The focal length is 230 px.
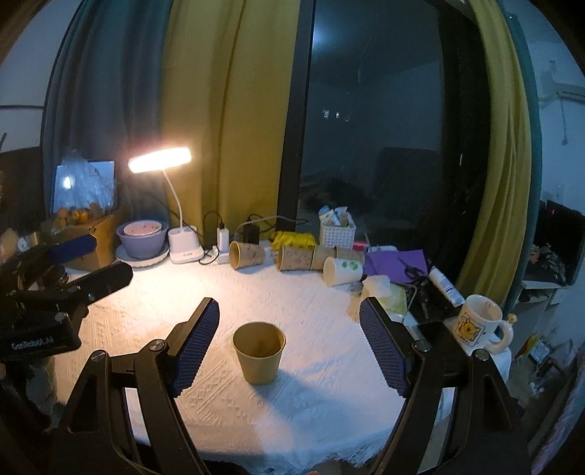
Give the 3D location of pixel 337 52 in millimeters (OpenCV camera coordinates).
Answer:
(169, -667, 585)

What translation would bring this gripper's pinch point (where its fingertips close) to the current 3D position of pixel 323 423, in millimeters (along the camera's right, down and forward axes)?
(42, 202, 88)

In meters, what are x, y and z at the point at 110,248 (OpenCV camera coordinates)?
(-0.514, 0.026, 0.496)

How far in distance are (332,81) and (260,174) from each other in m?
0.42

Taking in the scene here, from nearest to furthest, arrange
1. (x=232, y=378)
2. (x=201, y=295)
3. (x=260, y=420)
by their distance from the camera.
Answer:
(x=260, y=420)
(x=232, y=378)
(x=201, y=295)

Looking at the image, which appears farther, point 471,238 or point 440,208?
point 440,208

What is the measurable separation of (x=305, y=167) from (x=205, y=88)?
40.1 centimetres

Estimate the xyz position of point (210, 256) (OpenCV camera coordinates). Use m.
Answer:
(-0.235, 0.051, 0.637)

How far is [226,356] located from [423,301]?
0.42 m

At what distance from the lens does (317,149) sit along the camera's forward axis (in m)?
0.70

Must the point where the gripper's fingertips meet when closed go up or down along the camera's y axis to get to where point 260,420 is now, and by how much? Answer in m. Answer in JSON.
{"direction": "down", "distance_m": 0.196}

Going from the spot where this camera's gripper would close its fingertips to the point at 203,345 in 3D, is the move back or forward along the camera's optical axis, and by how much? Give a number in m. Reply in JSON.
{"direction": "back", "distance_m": 0.040}

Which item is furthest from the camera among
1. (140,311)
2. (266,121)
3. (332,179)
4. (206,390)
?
(332,179)

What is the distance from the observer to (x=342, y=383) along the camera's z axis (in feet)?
0.92

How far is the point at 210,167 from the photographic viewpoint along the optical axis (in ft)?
1.94

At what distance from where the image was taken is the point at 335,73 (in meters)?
0.61

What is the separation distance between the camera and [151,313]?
0.38 m

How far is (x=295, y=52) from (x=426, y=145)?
0.73m

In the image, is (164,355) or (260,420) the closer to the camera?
(164,355)

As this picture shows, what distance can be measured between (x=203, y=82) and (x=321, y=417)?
2.434 feet

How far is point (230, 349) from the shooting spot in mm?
333

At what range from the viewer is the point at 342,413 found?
0.761ft

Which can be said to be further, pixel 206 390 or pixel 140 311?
pixel 140 311

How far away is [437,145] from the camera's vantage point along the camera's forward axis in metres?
0.89

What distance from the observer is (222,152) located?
0.57 m

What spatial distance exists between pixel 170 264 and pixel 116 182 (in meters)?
0.33

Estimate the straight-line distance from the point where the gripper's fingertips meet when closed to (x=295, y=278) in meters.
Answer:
0.45
